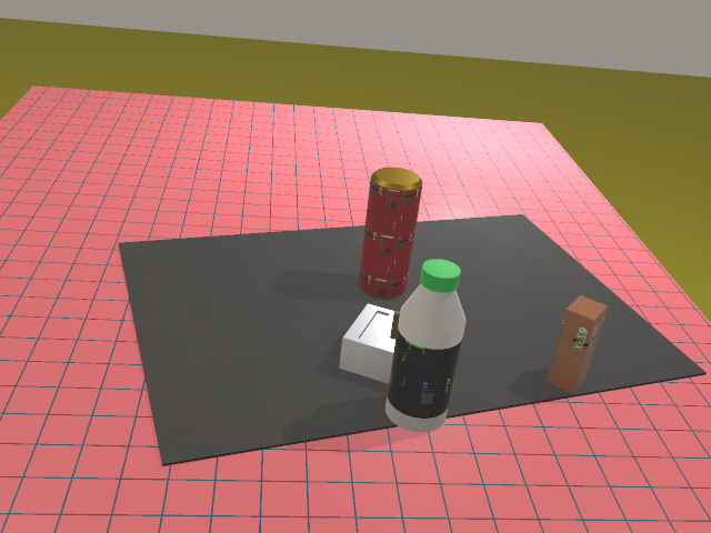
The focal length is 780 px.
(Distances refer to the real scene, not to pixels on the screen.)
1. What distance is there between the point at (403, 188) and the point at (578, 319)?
209 millimetres
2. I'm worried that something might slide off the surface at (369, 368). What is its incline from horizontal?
90 deg
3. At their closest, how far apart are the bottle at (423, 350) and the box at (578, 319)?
113 millimetres
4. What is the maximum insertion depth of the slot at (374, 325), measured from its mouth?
3 millimetres
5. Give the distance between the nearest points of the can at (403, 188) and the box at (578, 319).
181 millimetres
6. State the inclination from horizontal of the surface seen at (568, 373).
90 deg
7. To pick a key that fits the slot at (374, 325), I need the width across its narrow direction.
12 millimetres
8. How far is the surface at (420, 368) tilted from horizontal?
90 deg
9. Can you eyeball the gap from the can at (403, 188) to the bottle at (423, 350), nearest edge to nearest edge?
151 millimetres
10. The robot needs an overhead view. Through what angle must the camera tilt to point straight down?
61 deg
